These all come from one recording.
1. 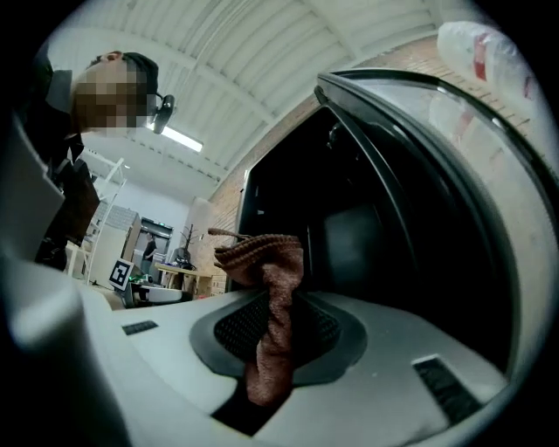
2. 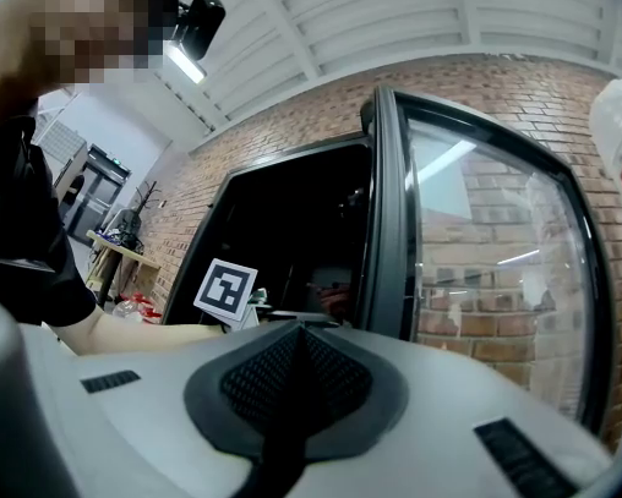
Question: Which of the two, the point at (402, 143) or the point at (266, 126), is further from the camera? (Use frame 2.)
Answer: The point at (266, 126)

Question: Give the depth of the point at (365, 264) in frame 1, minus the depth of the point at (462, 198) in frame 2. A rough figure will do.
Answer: 22 centimeters

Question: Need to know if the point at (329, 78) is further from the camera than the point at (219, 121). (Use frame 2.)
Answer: No

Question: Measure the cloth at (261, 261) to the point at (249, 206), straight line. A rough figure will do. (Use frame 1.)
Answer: 30 centimeters

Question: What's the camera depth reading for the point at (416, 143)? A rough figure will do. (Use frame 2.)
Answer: 16 centimeters

